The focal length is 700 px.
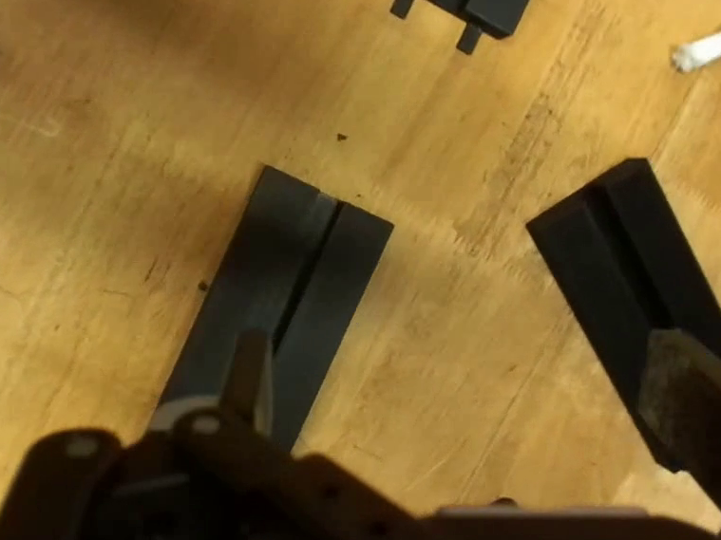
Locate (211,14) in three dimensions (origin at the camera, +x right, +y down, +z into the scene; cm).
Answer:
(-6.5, -11.1, 29.9)

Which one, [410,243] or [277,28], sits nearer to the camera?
[277,28]

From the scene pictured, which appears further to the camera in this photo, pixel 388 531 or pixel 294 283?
pixel 294 283

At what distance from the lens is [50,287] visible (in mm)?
299

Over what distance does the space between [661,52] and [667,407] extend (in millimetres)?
254

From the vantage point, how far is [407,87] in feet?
1.060

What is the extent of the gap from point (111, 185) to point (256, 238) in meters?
0.067

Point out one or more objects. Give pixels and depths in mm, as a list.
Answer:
- shorter grooved black block (619,288): 348 mm

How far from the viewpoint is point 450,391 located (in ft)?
1.146

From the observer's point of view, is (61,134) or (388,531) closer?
(388,531)

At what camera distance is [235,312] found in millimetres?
311

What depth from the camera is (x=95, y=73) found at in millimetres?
291

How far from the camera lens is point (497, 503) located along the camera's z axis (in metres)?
0.363

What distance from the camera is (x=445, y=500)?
0.357 metres

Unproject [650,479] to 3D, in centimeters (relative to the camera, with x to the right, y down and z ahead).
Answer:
(15.4, 11.2, 38.3)

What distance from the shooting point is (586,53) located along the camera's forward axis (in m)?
0.341

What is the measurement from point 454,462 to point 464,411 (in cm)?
2.7

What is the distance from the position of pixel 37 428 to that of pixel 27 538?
24.5 cm
